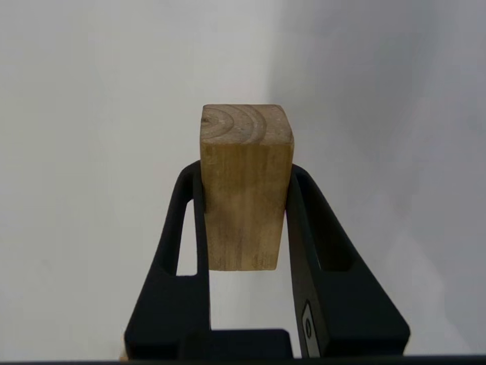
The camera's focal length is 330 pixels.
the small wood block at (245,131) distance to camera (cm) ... 10.6
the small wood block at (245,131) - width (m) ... 0.028
